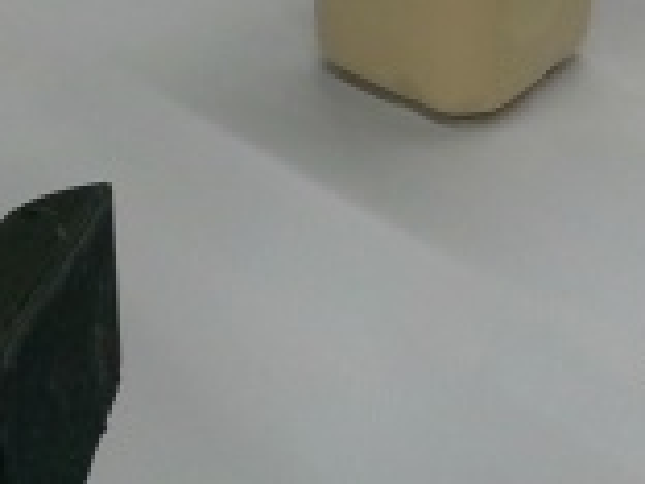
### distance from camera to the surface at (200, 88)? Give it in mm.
~330 mm

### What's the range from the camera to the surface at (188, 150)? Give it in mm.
~302 mm

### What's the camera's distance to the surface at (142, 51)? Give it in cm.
~35.3 cm

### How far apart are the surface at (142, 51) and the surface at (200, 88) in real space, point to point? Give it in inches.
~1.6 in

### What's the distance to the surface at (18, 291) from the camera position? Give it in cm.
~7.5 cm

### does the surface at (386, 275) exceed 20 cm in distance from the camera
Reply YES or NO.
YES

